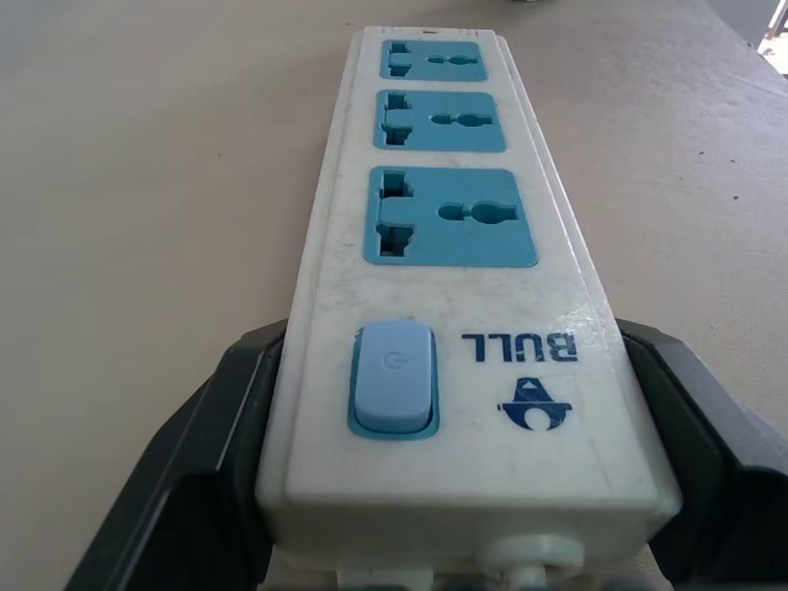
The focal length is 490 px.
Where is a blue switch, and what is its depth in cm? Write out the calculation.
Position in the image: (394, 376)
Opposite edges: (394, 320), (394, 438)
Size in pixels = 438 − 320 = 118 px
True size ≈ 1.8 cm
Distance from the camera = focal length × true size ÷ size in pixels = 490 × 1.8 ÷ 118 = 7.5 cm
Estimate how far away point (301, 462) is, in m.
0.064
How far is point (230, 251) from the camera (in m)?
0.147
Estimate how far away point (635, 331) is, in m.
0.083
